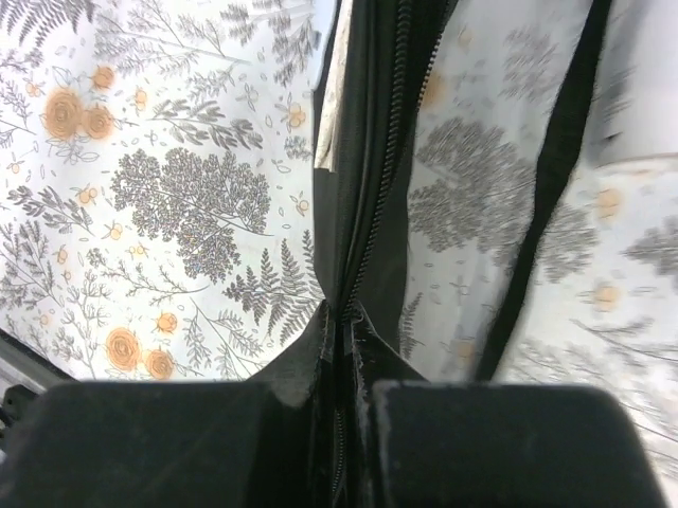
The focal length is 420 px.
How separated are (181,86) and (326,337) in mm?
308

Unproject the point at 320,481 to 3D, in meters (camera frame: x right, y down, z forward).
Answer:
(-0.004, 0.035, 0.065)

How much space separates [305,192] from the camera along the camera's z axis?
1.025ft

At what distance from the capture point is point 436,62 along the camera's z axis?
10.97 inches

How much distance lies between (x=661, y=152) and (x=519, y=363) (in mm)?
155

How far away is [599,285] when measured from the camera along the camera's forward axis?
0.26 m

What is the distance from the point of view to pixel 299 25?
0.30 meters

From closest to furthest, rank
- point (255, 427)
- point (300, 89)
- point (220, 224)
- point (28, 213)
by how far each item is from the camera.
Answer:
1. point (255, 427)
2. point (300, 89)
3. point (220, 224)
4. point (28, 213)

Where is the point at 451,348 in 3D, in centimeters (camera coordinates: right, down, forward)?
(7.6, 6.3, 28.9)

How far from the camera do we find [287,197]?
0.32 metres

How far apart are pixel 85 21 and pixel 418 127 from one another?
0.31m

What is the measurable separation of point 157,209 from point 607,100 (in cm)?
34.0

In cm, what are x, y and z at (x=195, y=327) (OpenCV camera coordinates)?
(-12.5, 5.8, 34.9)

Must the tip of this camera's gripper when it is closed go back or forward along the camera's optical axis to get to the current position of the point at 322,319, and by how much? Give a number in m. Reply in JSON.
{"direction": "back", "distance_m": 0.026}

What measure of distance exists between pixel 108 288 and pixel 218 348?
12.3cm

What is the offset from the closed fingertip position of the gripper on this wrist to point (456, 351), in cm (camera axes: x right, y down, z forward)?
(8.0, 4.6, 13.9)

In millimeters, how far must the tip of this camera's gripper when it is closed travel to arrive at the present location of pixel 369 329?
37

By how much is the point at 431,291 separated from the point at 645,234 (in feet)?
0.44

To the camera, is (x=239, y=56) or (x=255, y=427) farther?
(x=239, y=56)

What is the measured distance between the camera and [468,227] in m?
0.28

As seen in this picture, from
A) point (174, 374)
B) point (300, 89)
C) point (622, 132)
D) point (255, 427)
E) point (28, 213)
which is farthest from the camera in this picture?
point (28, 213)

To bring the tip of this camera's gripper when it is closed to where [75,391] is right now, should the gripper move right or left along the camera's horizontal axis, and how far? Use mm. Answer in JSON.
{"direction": "left", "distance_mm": 20}

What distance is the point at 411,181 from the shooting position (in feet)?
0.95

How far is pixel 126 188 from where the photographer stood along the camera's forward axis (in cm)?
36.0

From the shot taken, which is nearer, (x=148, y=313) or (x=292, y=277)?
(x=292, y=277)

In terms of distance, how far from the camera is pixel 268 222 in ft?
1.06

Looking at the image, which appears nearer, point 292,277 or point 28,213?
point 292,277
